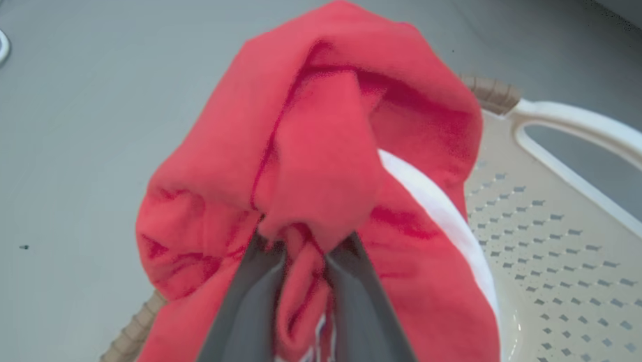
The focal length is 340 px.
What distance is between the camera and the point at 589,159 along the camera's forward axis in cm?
31.0

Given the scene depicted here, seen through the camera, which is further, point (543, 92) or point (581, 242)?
point (543, 92)

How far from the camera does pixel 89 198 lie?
30.8 cm

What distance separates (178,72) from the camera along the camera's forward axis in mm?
340

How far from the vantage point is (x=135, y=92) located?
0.335 metres

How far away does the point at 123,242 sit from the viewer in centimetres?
29.8

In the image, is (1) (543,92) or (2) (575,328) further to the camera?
(1) (543,92)

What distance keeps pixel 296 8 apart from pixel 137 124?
200 millimetres

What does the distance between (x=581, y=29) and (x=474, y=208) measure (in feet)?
0.860

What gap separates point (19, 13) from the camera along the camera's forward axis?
1.176 feet

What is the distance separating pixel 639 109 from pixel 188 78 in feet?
1.441

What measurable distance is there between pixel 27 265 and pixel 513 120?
1.287 feet

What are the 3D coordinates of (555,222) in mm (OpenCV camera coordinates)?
(133, 24, 193)

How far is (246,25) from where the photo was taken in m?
0.353

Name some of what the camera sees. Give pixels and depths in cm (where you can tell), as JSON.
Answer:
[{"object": "cream plastic basket", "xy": [621, 145], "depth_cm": 13.8}, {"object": "soft red basketball garment", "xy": [321, 117]}]

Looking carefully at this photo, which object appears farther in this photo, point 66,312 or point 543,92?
point 543,92

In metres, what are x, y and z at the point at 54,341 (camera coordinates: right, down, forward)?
(-0.227, 0.137, 0.277)

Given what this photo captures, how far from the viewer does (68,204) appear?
0.306 metres
